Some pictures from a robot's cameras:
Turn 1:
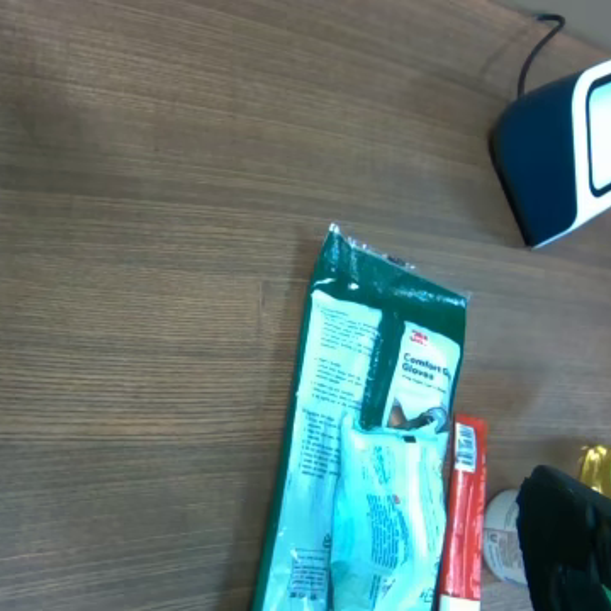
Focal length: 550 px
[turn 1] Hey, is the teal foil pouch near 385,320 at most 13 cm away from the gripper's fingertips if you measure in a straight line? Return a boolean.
False
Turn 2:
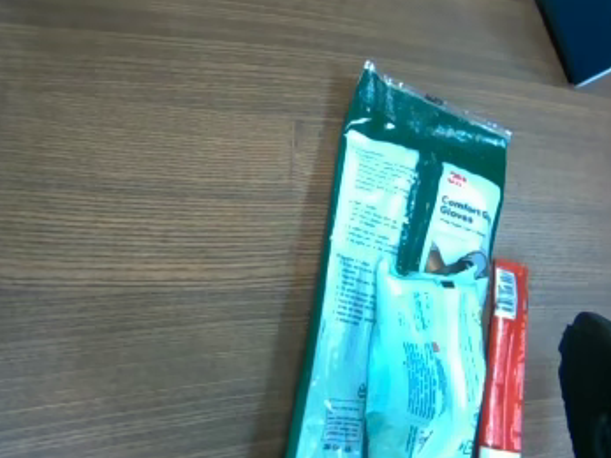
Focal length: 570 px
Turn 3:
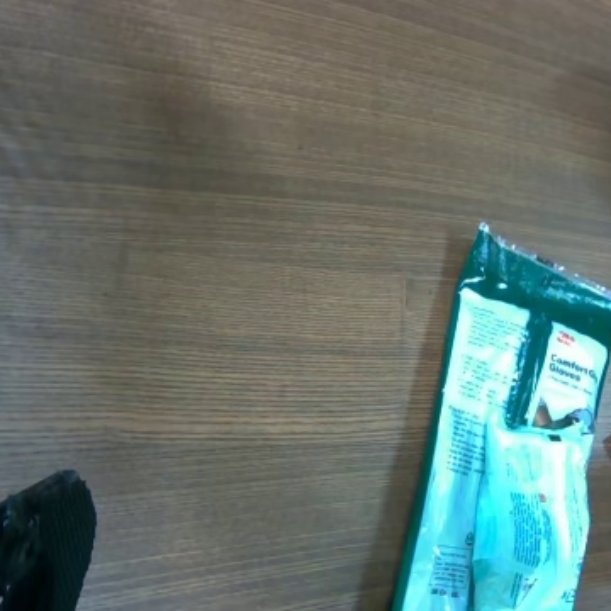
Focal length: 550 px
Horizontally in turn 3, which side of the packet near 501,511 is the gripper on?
left
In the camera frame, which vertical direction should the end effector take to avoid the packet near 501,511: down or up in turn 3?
up
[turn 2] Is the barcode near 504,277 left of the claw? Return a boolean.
False
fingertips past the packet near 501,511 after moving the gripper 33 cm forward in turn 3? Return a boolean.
True
